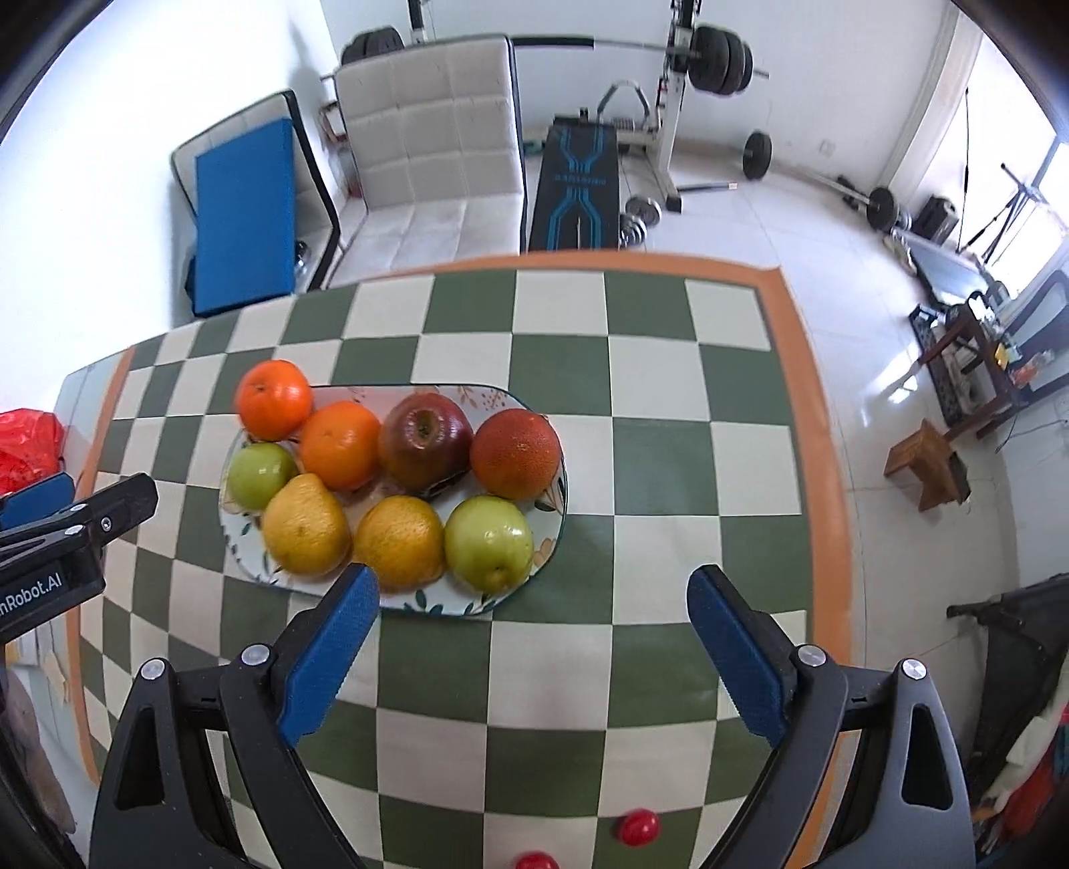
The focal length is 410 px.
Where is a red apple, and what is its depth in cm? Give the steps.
Location: (425, 438)
Opposite edges: (384, 470), (464, 415)
Span in the image = sqrt((464 - 384)^2 + (470 - 415)^2) = 97 px
True span ≈ 6.1 cm
Depth = focal length * true span / span in the image = 410 * 6.1 / 97 = 25.8 cm
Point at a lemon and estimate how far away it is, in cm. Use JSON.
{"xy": [306, 529], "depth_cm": 22.2}
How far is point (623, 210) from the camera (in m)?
1.358
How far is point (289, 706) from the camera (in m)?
0.059
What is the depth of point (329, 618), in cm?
8.6
